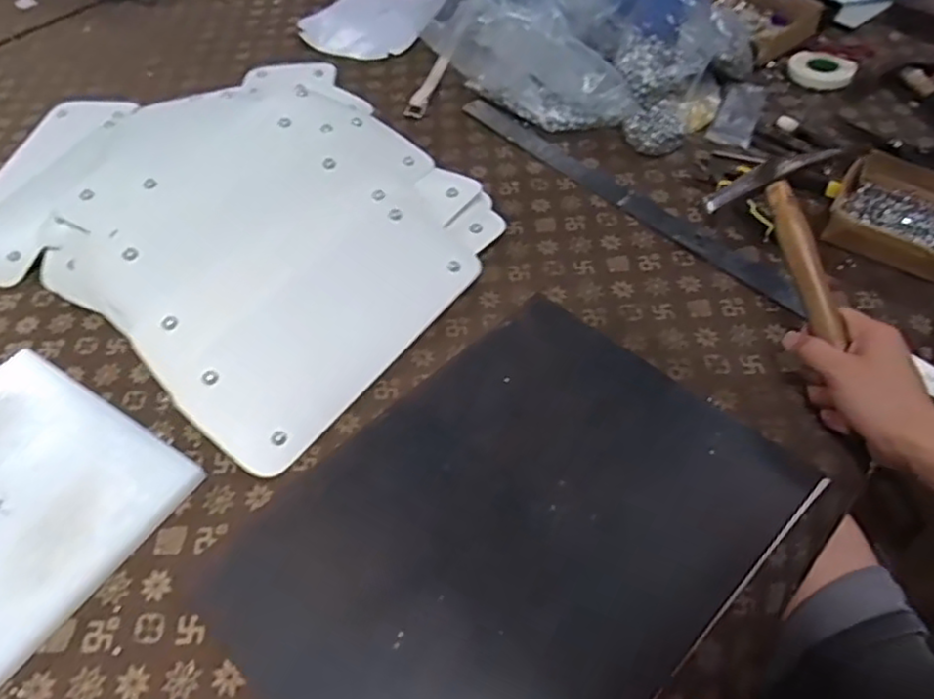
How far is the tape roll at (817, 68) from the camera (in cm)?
96.3
